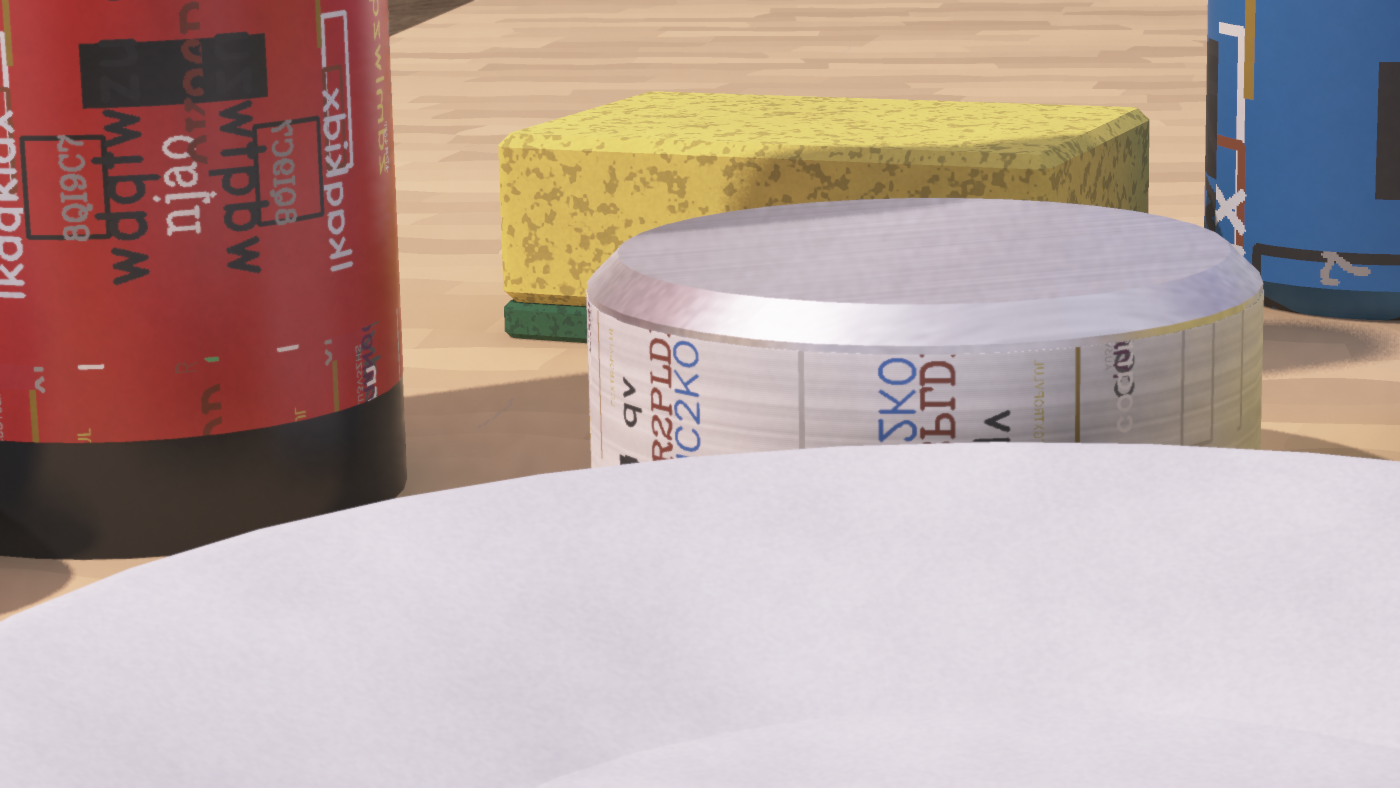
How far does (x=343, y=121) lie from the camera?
1.268 ft

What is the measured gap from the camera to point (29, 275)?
1.224 feet

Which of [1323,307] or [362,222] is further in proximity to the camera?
[1323,307]

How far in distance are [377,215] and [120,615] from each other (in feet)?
0.384

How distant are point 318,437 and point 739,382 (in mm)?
64

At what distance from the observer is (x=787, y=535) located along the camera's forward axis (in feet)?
1.073

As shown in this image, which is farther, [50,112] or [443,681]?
[50,112]

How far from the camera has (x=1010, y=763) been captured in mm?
289

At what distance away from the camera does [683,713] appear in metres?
0.301

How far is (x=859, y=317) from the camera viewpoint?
34.9 centimetres

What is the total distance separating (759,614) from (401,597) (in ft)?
0.122

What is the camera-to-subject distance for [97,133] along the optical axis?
1.209ft

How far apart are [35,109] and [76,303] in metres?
0.024

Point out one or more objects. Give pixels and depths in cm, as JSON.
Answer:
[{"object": "can", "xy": [922, 330], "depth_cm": 34.7}]

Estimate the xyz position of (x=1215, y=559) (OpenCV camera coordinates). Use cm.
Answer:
(5.4, 1.7, 32.1)

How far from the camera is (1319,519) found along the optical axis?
0.324 meters

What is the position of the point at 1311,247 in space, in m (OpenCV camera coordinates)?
(0.101, -0.024, 0.506)

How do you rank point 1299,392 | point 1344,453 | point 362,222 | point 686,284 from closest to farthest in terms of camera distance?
point 686,284
point 362,222
point 1344,453
point 1299,392
